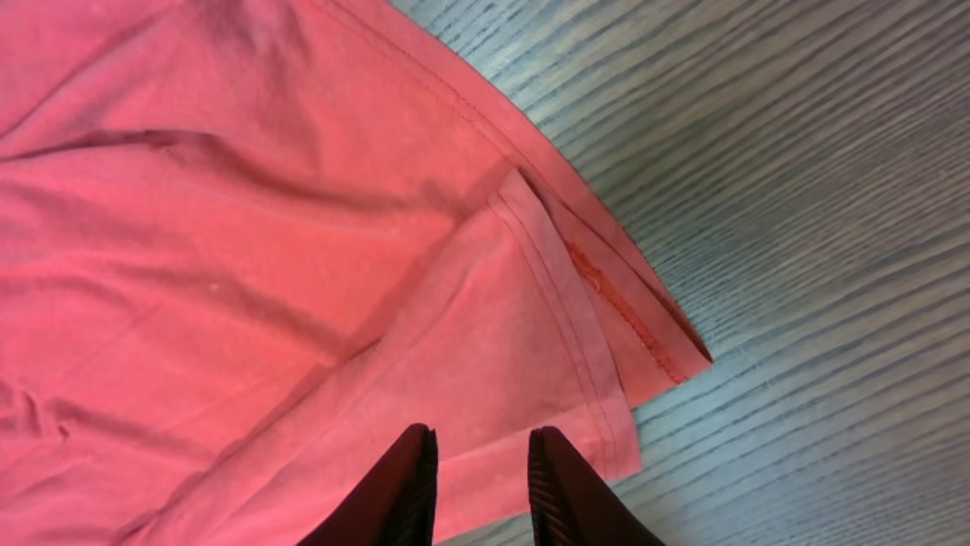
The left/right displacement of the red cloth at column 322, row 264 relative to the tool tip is 8.0 centimeters to the left.
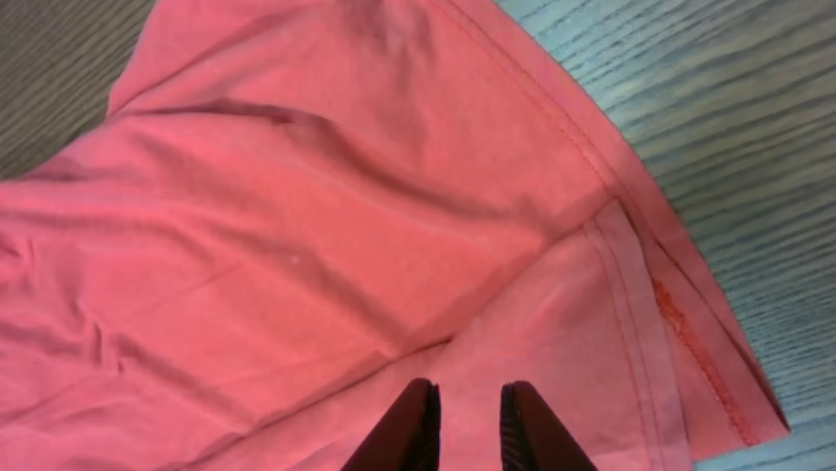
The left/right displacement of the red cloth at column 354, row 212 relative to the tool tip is 5.9 centimeters to the left.
